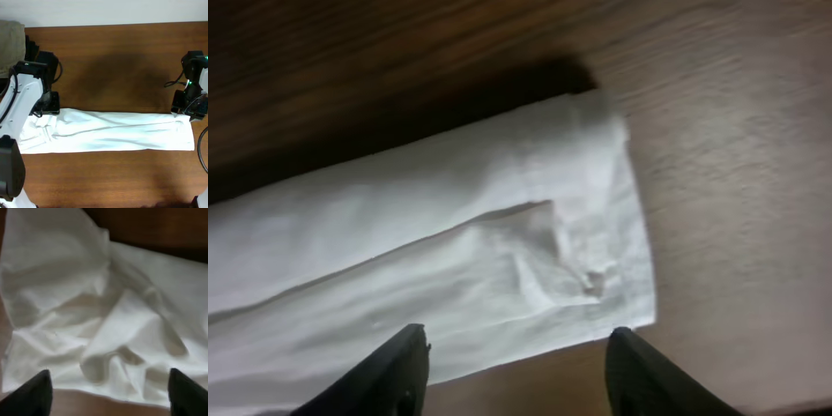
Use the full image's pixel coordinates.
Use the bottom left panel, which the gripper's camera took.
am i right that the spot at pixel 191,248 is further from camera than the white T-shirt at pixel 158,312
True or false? false
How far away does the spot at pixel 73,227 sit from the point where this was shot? approximately 15.8 centimeters
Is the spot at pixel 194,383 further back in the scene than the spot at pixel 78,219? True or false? false
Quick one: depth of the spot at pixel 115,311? approximately 17.5 centimeters
